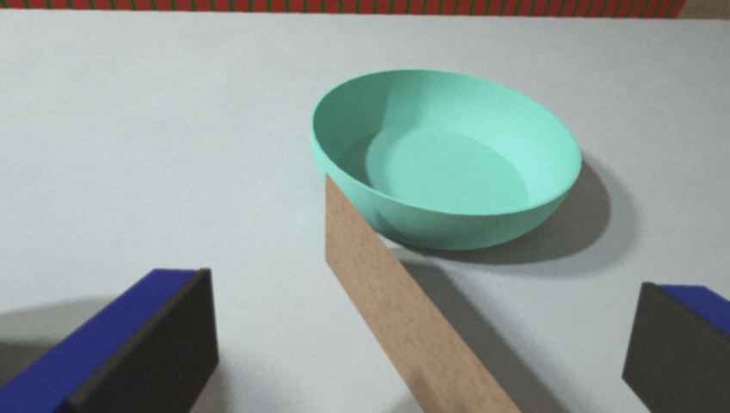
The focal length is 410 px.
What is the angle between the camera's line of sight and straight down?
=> 48 degrees
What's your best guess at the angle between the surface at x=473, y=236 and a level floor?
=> 80 degrees
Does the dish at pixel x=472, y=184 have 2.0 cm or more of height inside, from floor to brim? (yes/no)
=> yes
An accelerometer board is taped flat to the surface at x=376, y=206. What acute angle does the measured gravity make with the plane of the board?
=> 3 degrees
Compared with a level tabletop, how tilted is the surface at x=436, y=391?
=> 90 degrees
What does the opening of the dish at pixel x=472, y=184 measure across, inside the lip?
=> 13.8 cm
